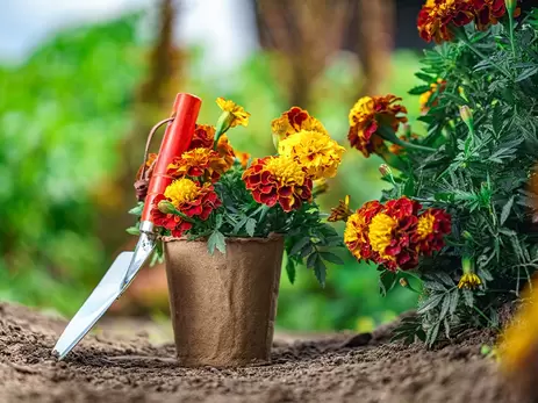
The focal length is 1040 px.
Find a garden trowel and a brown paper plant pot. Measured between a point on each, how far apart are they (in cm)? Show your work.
Garden trowel: at (148, 236), depth ≈ 76.7 cm
Brown paper plant pot: at (223, 300), depth ≈ 75.6 cm
Difference in the image plane ≈ 7.2 cm
Depth difference = 76.7 − 75.6 = 1.1 cm
Straight-line distance = √(difference in the image plane² + depth difference²) = √(7.2² + 1.1²) = 7.3 cm
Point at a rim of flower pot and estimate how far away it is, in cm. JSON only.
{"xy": [228, 238], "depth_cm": 75.0}
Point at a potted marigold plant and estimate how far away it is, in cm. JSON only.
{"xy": [242, 234], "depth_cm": 75.3}
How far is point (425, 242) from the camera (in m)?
0.666
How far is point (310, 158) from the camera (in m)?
0.736
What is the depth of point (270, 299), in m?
0.774
